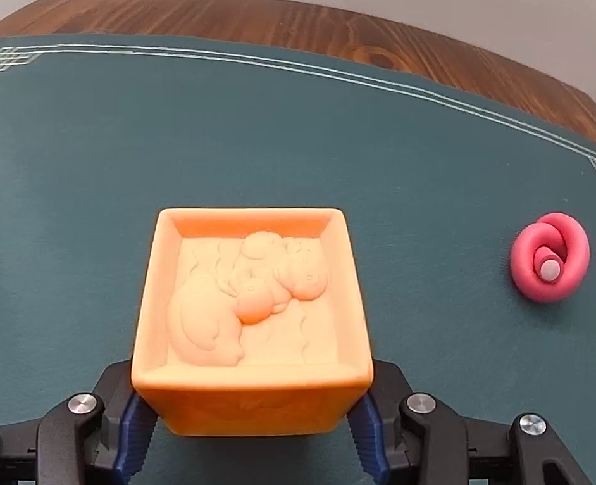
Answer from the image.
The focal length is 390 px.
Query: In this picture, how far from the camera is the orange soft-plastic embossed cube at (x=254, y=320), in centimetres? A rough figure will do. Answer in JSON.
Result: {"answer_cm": 9}
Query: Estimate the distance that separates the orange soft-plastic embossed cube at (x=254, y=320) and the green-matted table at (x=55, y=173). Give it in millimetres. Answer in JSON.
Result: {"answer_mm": 179}
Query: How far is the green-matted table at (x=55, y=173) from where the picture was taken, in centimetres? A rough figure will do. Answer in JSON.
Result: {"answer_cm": 20}
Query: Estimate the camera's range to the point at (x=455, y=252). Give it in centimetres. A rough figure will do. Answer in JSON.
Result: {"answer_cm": 21}
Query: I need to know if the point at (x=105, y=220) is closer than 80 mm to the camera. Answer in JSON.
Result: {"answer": false}
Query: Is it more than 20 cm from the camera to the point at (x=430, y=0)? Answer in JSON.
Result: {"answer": true}
